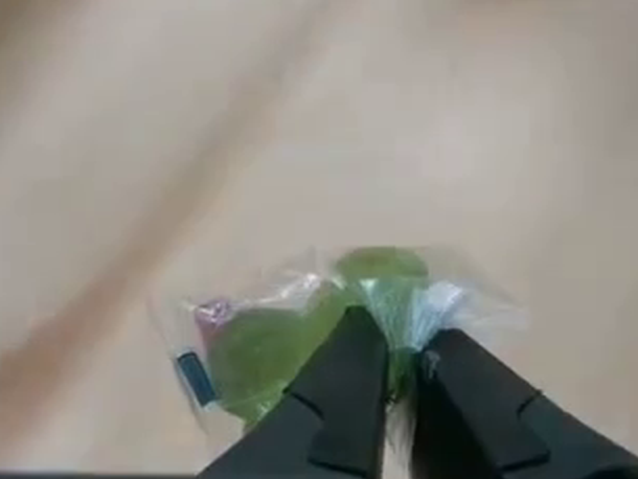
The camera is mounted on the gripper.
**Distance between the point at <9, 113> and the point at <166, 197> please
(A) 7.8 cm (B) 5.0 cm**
(B)

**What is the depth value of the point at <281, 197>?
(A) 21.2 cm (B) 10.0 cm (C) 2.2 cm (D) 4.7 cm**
(A)

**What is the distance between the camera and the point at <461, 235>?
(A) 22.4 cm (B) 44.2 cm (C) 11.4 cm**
(A)

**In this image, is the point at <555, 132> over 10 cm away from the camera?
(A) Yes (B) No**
(A)

